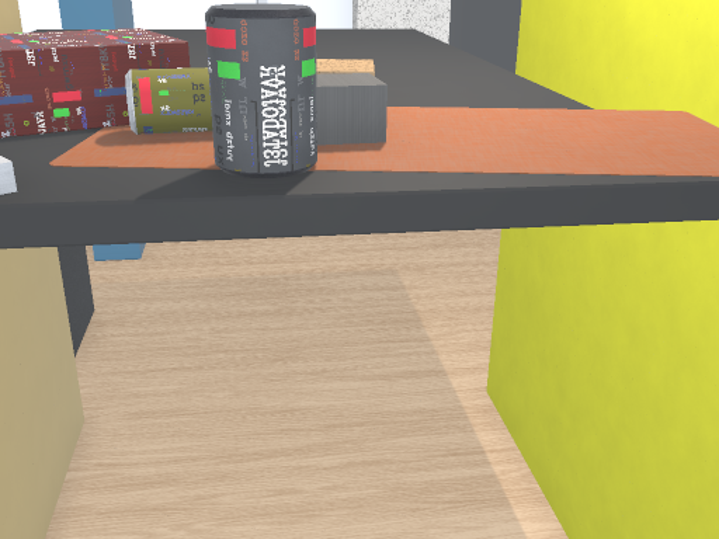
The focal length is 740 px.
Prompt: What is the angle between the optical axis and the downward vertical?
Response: 67 deg

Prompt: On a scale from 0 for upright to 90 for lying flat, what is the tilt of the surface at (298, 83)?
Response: 0 deg

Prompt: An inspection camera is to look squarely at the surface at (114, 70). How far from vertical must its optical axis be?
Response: 90 deg

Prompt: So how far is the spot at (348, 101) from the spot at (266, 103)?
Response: 0.121 m

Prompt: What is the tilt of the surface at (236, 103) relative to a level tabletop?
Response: 90 deg

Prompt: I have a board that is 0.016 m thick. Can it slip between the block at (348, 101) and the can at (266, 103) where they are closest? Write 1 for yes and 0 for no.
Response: 1

